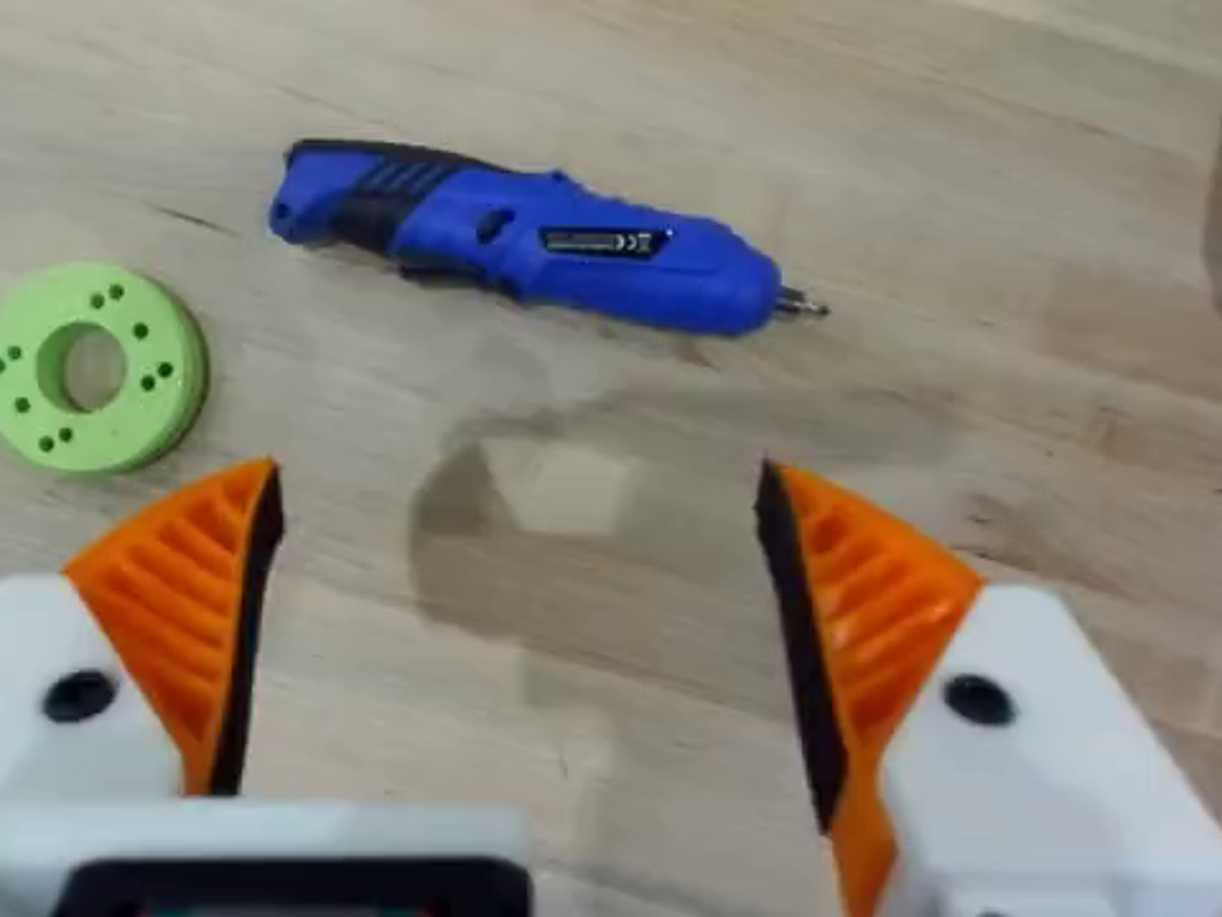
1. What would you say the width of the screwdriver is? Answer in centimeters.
5.2 centimetres
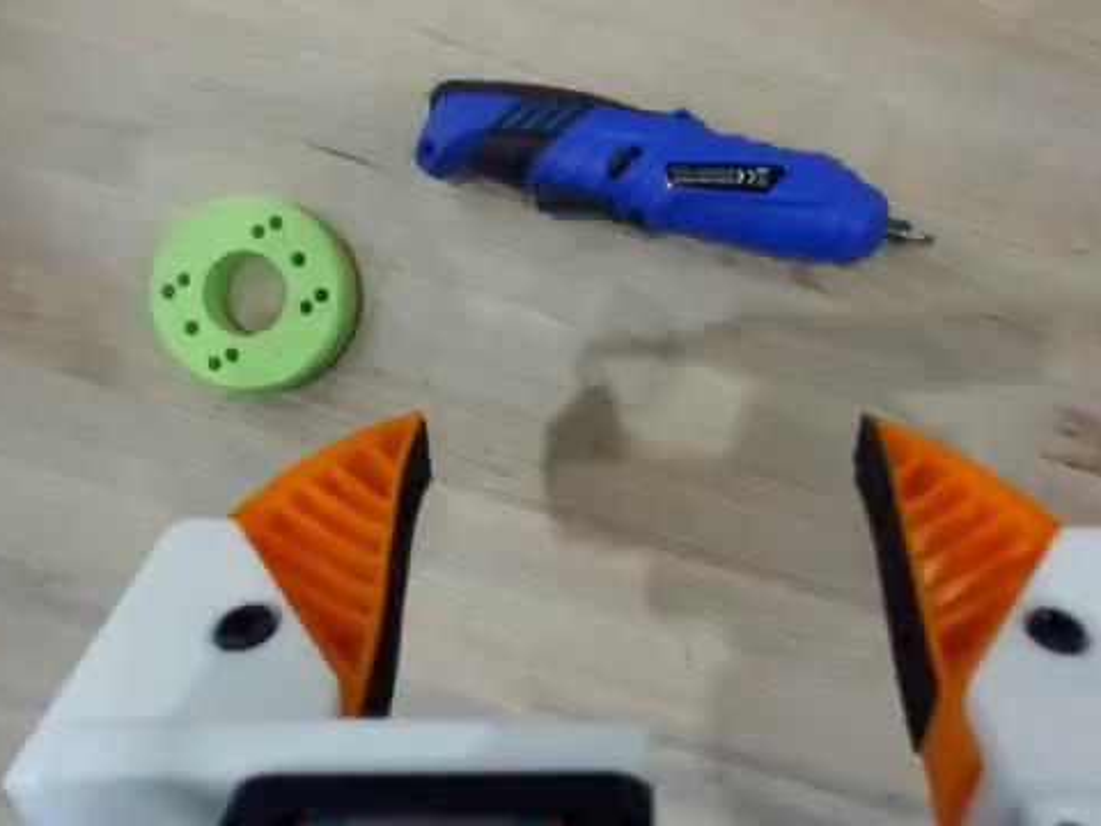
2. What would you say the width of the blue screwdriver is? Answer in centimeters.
5.2 centimetres
